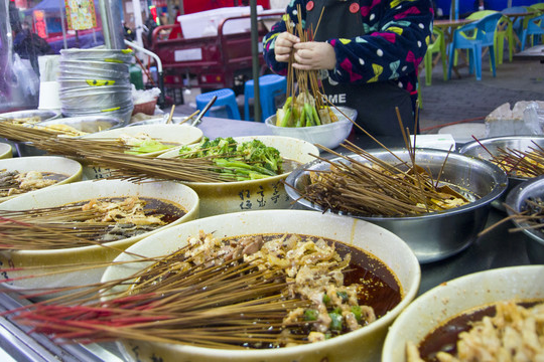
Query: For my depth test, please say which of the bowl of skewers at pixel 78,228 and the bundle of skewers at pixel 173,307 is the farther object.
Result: The bowl of skewers
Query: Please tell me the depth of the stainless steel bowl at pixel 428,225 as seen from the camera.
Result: Around 0.749m
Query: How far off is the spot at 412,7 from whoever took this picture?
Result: Around 1.411m
